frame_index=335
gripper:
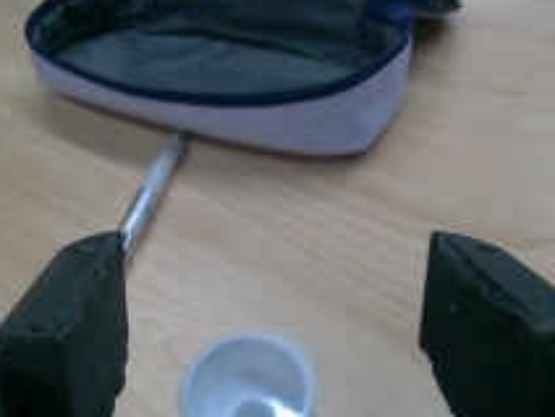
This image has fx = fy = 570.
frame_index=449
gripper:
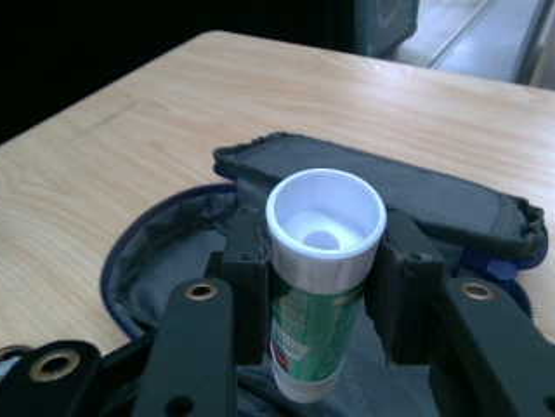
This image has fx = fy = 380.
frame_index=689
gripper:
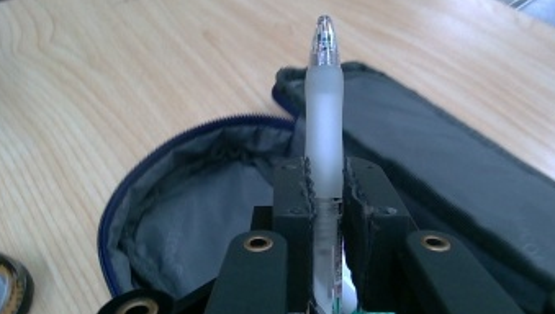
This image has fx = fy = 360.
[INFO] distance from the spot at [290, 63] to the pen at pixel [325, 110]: 18.6 centimeters
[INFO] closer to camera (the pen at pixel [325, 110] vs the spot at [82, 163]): The pen at pixel [325, 110]
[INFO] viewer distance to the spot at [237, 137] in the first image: 27.7 centimeters
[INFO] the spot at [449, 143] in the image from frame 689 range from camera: 19.5 centimeters
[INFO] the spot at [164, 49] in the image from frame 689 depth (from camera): 29.9 centimeters
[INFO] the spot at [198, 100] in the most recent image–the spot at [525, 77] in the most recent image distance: 25.1 centimeters
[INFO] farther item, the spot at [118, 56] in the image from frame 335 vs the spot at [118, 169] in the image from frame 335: The spot at [118, 56] in the image from frame 335
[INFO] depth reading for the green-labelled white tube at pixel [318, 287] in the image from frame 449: 8.3 centimeters
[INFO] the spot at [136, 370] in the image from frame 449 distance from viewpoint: 6.7 centimeters
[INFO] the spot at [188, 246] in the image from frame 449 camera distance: 26.1 centimeters
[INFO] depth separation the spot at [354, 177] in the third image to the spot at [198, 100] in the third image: 16.8 centimeters
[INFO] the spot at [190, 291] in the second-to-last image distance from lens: 7.1 centimeters
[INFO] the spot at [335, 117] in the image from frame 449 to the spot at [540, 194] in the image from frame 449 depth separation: 10.4 centimeters
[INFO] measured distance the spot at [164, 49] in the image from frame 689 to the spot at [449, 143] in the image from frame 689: 23.0 centimeters
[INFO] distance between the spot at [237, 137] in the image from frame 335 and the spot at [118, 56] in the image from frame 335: 13.6 centimeters
